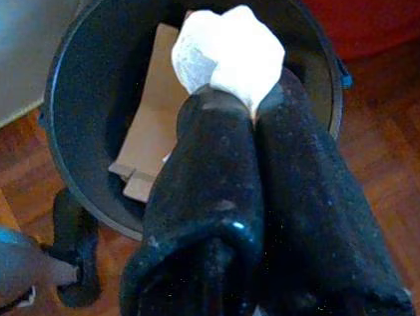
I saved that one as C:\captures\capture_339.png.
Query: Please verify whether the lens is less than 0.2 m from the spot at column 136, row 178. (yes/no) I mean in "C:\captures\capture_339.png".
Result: no
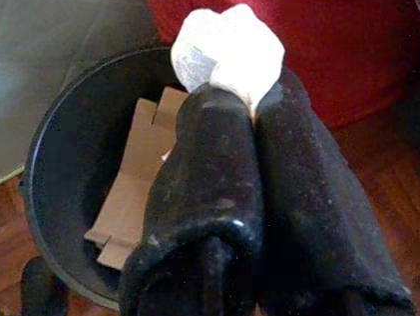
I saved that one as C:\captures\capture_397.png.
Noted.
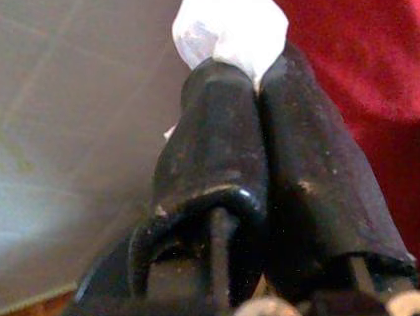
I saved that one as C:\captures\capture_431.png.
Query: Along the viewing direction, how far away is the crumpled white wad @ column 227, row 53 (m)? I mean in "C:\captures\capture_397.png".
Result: 0.081
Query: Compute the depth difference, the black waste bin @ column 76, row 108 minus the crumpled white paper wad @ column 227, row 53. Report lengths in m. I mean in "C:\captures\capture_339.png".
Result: 0.362
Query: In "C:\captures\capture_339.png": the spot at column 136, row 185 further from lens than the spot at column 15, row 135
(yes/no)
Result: no
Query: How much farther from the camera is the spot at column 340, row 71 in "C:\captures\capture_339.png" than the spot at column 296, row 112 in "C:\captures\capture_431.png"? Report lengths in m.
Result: 0.360
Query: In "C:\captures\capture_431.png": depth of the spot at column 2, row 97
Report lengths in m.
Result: 0.400
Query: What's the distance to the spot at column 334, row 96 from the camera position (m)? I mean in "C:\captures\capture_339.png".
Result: 0.387
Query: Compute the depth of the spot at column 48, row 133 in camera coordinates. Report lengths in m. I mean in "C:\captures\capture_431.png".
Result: 0.450
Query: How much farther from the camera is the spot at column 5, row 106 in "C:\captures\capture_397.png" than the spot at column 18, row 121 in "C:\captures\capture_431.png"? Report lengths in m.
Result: 0.132
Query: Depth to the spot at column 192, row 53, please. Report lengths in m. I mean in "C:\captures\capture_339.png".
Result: 0.085
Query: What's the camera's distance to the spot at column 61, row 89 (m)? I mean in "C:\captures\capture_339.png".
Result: 0.410
